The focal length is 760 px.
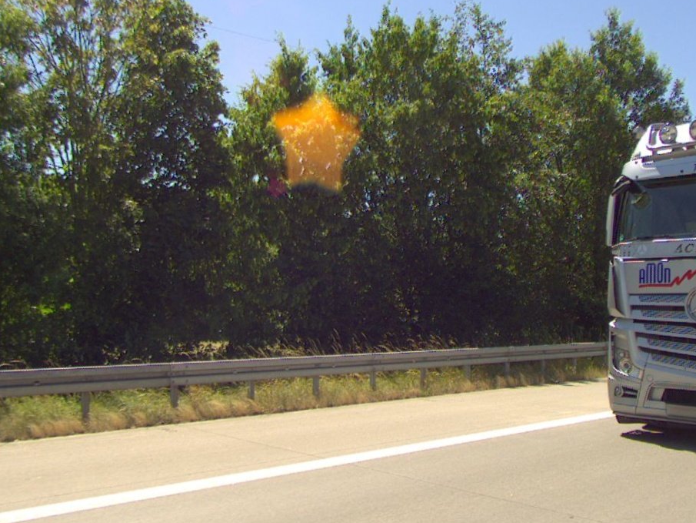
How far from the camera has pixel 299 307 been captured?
1746 centimetres

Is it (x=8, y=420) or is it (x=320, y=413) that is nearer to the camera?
(x=8, y=420)

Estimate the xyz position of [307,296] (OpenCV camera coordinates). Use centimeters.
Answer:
(-92, 73, 1672)

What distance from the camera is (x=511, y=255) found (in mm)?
27025

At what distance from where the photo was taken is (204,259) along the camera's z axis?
17.9m

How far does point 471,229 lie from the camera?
68.1 feet

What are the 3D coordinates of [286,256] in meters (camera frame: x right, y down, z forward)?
(-1.45, -0.10, 17.73)

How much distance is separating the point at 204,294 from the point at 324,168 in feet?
19.1

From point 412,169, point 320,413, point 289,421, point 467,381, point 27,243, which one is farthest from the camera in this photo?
point 412,169

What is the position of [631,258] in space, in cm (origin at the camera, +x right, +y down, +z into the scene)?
(341, -2, 950)

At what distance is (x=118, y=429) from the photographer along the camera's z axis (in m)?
8.98

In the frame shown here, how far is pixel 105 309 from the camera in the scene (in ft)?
48.5

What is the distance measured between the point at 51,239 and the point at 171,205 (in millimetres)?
2626

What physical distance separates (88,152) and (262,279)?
516cm

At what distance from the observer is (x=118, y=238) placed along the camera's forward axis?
14.5 m

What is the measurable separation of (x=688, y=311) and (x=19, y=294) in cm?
1063

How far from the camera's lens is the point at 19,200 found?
1344cm

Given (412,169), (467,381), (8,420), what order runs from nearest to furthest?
(8,420) → (467,381) → (412,169)

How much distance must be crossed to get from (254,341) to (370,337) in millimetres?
3490

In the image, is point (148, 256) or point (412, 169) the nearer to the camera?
point (148, 256)

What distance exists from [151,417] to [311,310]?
8536 mm

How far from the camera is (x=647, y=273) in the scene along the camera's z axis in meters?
9.33

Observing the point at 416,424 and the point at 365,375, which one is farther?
the point at 365,375
